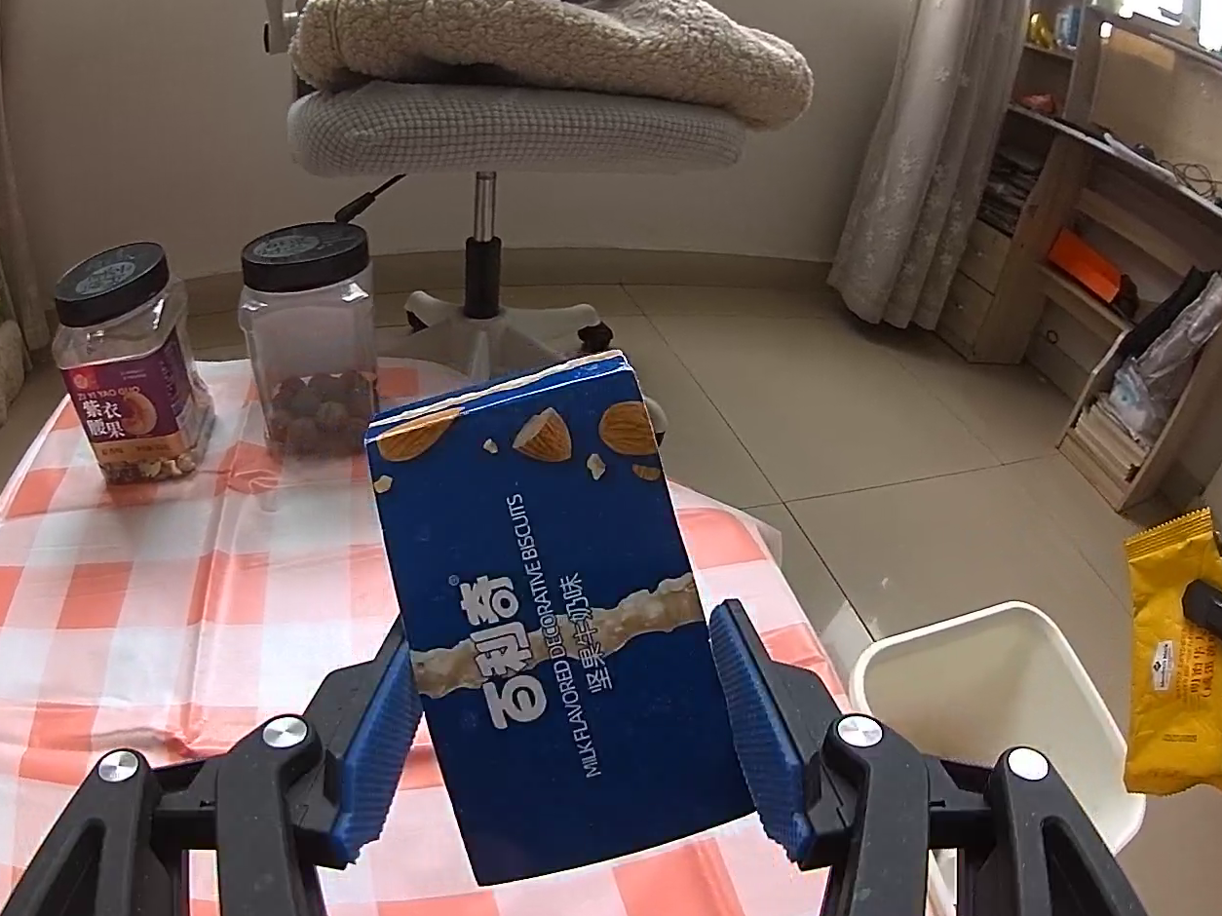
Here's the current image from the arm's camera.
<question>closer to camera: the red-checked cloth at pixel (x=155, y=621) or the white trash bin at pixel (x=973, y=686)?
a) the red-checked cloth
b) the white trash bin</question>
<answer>a</answer>
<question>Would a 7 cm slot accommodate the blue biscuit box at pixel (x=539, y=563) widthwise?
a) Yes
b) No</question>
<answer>a</answer>
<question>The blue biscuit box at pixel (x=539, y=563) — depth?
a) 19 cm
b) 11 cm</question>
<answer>b</answer>
